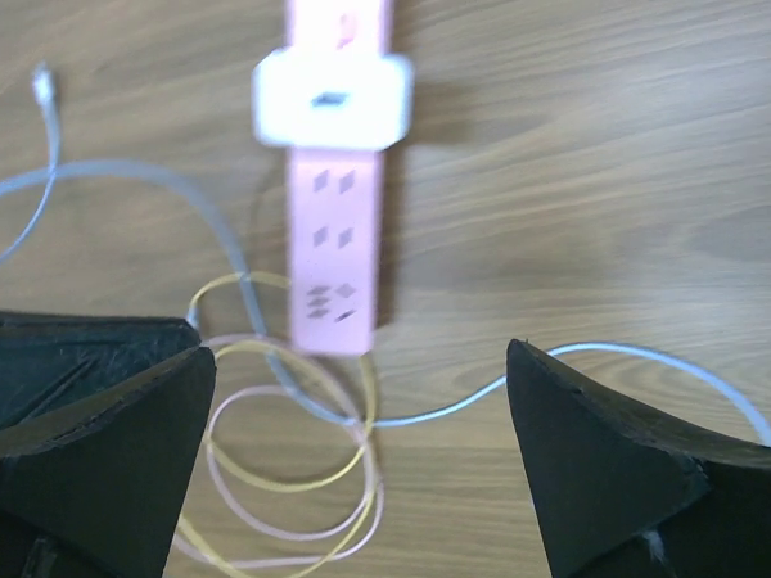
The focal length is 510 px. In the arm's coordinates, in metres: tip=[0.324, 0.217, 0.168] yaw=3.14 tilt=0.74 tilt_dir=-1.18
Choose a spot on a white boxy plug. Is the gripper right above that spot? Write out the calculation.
White boxy plug: pixel (333, 102)
Spot straight below the gripper: (452, 278)
Gap right in the image ≈ -0.027 m
Gap up in the image ≈ 0.080 m
Image right, in the arm's axes = (cos(yaw), sin(yaw)) = (cos(3.14), sin(3.14)) = (-1.000, 0.002)
Image up, in the arm's axes = (-sin(yaw), cos(yaw)) = (-0.002, -1.000)
Move = gap right * image right + gap up * image up = -0.027 * (-1.000, 0.002) + 0.080 * (-0.002, -1.000) = (0.027, -0.080) m
Goal = tip + move = (0.324, 0.217) + (0.027, -0.080) = (0.351, 0.137) m
Distance to move = sqrt(0.027^2 + (-0.080)^2) = 0.084 m
Lined up (within 0.02 m)? 0.084 >= 0.02, so no
